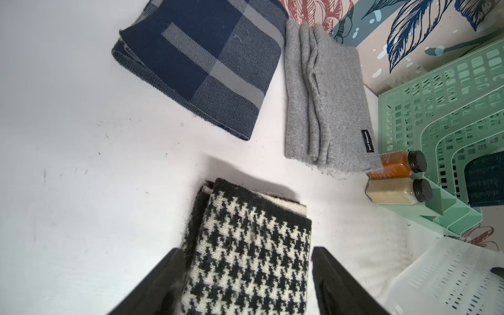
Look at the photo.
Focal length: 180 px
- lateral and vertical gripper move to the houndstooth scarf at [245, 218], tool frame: 0.2 inches to the left, 3.4 inches down
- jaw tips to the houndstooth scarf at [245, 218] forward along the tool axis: 4.2 inches
